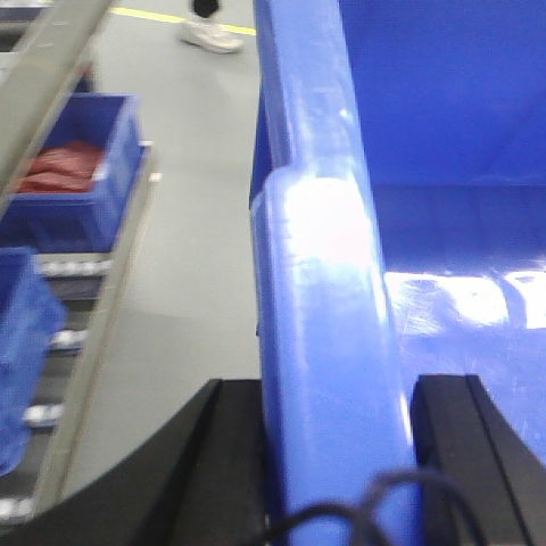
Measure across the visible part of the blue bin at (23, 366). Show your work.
Physical size: about 31.3 cm
Edges: (23, 249), (23, 454)
Apparent size = 454 - 249 = 205 px
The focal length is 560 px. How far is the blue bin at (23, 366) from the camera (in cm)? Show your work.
Depth = focal length * physical size / apparent size = 560 * 31.3 / 205 = 85.5 cm
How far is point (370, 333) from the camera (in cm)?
9.9
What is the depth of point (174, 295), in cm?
117.7
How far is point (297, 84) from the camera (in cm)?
12.1
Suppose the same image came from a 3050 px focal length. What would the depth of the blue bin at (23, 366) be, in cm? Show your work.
Depth = focal length * physical size / apparent size = 3050 * 31.3 / 205 = 465.7 cm
